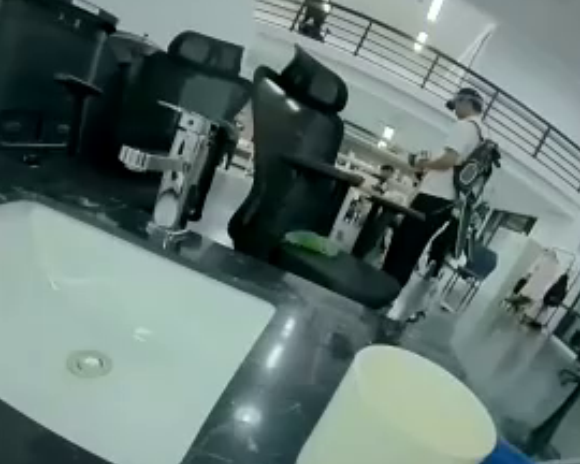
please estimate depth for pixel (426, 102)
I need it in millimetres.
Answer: That's 5290 millimetres.
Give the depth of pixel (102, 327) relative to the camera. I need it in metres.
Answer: Approximately 0.255 metres.
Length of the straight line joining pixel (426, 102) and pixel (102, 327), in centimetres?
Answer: approx 602.0 centimetres
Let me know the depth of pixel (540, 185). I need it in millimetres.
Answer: Estimated at 4978 millimetres.
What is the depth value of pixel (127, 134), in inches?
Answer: Depth: 60.2 inches.
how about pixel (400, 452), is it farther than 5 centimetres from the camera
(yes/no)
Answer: Yes
